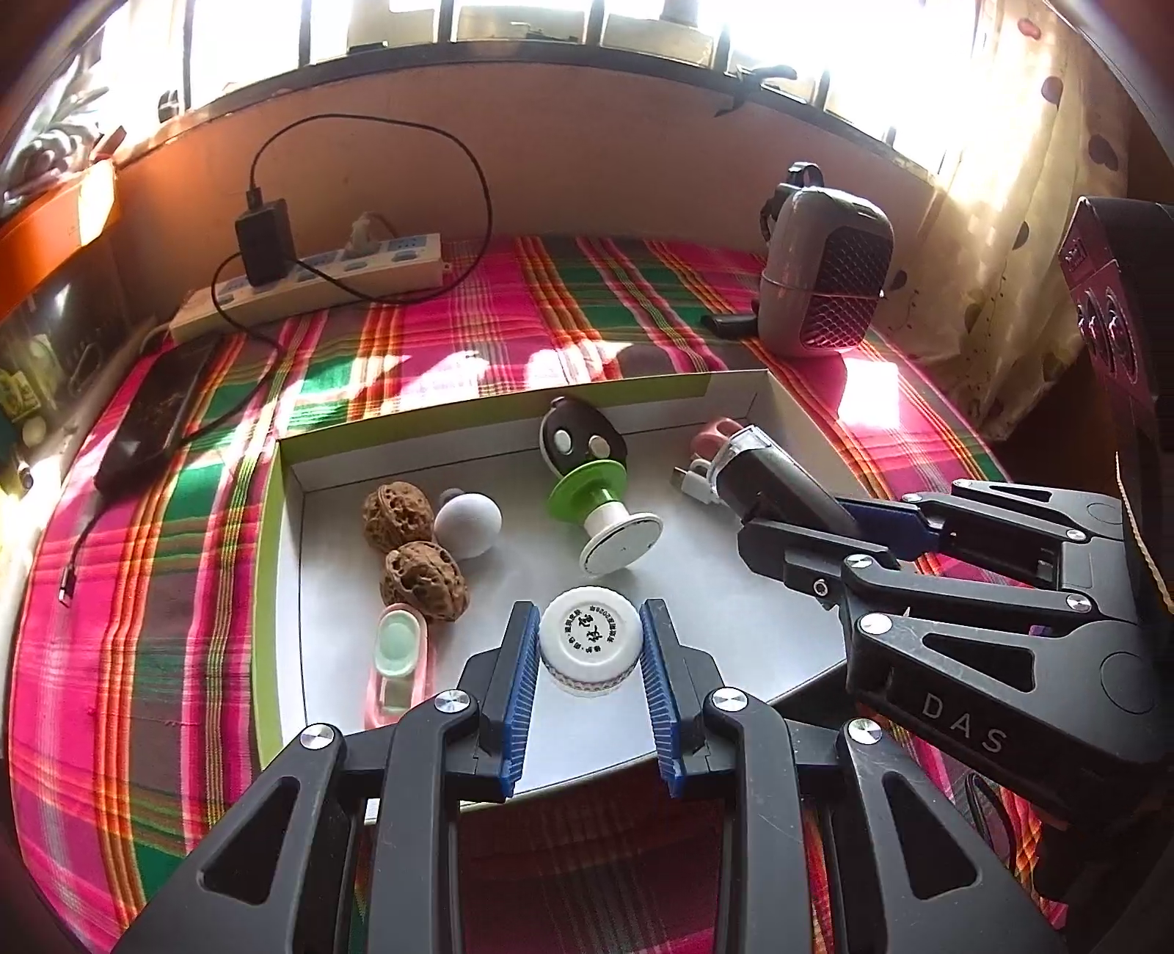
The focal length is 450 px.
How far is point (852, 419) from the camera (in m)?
0.272
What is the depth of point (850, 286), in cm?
25.5
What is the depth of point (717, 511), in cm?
20.2
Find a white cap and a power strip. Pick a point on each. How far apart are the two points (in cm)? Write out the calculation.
White cap: pixel (588, 634), depth ≈ 11.0 cm
Power strip: pixel (409, 263), depth ≈ 29.8 cm
Difference across the image ≈ 25.7 cm
Depth difference = 29.8 − 11.0 = 18.8 cm
Distance = √(difference across the image² + depth difference²) = √(25.7² + 18.8²) = 31.8 cm
